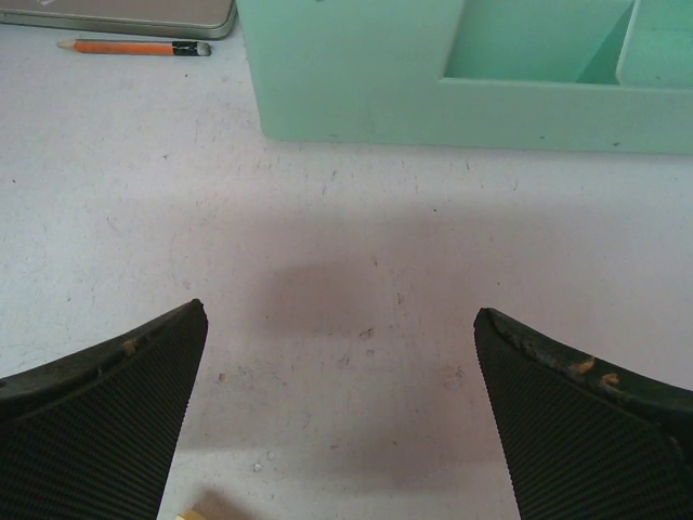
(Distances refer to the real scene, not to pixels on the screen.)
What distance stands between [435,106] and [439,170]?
0.036 metres

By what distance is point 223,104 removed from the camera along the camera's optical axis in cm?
23.3

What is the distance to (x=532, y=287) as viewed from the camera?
196 millimetres

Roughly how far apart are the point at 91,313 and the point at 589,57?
0.828 ft

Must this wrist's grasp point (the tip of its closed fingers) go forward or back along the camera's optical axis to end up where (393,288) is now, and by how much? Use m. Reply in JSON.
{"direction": "forward", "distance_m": 0.043}

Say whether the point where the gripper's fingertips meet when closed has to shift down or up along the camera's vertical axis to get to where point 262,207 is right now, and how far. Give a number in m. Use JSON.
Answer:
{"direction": "up", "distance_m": 0.045}

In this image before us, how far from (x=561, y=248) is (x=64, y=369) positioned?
0.664 feet

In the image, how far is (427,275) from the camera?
0.644 feet

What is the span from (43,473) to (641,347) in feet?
0.705

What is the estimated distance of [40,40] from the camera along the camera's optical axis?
246 millimetres

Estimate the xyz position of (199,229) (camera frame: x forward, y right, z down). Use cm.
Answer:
(20.1, -6.8, -1.7)

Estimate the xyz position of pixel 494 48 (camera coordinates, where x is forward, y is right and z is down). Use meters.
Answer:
(0.194, 0.068, -0.099)

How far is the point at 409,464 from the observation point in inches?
6.44

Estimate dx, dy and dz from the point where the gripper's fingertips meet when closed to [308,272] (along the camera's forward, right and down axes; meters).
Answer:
(0.045, -0.015, -0.014)

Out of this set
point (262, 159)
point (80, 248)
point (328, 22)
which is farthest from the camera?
point (262, 159)

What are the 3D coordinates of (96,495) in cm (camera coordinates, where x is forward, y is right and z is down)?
(8.6, -5.0, 4.7)

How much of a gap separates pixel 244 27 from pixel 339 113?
2.19 inches

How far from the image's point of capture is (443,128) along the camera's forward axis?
0.681 feet

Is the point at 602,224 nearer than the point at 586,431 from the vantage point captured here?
No

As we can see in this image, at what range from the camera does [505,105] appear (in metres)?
0.194

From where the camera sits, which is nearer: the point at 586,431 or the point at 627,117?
the point at 586,431

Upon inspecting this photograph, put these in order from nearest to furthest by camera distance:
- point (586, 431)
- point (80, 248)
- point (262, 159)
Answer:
point (586, 431) < point (80, 248) < point (262, 159)

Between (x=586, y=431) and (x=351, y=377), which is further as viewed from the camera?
(x=351, y=377)

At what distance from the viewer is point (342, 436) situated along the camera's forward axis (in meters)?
0.167

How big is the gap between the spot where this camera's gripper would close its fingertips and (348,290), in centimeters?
4.3

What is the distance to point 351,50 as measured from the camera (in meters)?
0.168

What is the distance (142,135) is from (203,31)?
75 mm
